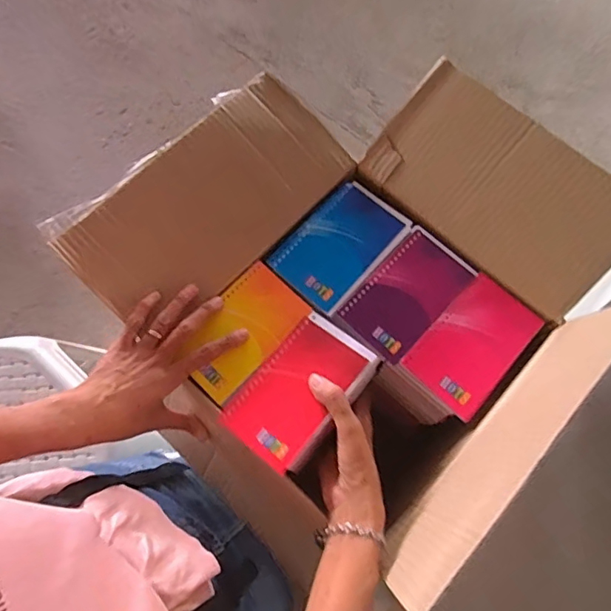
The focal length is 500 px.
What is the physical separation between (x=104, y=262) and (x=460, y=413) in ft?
1.239

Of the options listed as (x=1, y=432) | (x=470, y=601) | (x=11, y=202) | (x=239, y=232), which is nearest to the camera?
(x=1, y=432)

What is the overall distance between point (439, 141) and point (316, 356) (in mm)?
260

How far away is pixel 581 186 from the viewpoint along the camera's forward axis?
490mm

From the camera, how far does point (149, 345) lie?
477 millimetres

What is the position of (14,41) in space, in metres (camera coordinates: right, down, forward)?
(-0.954, -0.867, 1.647)

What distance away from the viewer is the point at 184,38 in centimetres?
164.6

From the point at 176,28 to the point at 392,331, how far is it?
1539 millimetres

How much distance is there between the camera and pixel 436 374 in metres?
0.494

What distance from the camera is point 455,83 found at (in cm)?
51.4

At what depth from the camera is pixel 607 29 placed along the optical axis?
4.974 feet

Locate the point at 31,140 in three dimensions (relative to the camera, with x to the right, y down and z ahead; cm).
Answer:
(-82.4, -49.7, 151.0)

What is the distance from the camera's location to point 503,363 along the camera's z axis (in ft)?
1.630

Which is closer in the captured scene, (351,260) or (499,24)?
(351,260)

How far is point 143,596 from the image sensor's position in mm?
328

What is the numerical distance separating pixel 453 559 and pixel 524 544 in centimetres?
21.4

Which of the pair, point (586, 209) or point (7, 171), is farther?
point (7, 171)

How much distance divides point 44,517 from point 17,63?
1.790 meters

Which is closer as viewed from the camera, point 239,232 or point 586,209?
point 586,209

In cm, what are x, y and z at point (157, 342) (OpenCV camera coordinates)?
(-14.2, 3.6, 47.9)

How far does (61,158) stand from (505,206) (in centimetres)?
139.8

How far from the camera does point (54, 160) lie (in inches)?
58.88

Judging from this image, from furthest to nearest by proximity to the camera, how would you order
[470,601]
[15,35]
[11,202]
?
1. [15,35]
2. [11,202]
3. [470,601]
